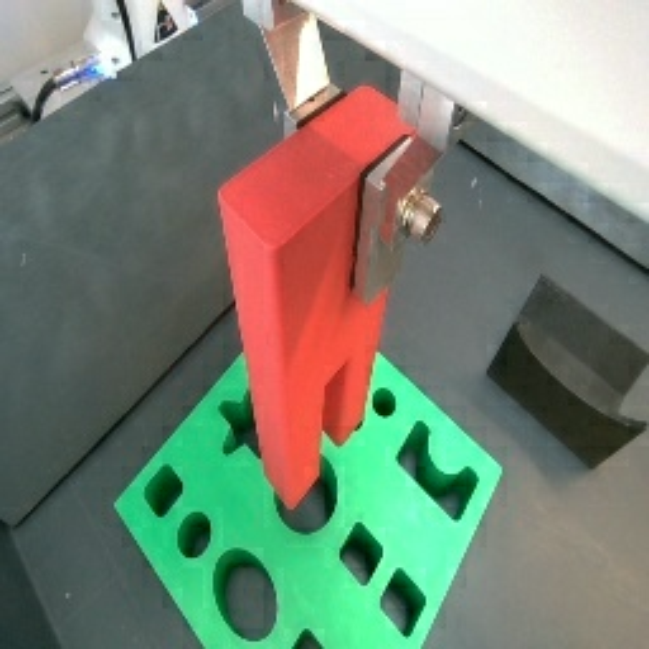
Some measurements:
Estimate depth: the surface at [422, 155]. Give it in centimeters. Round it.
12 centimeters, roughly.
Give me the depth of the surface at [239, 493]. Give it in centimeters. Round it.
The depth is 32 centimeters.
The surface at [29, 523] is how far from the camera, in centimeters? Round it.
I'd say 36 centimeters.
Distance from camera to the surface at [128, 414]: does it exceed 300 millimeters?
yep
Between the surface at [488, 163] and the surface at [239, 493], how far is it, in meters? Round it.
Best guess: 0.48 meters.
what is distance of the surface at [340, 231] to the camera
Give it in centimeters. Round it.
13 centimeters or so.
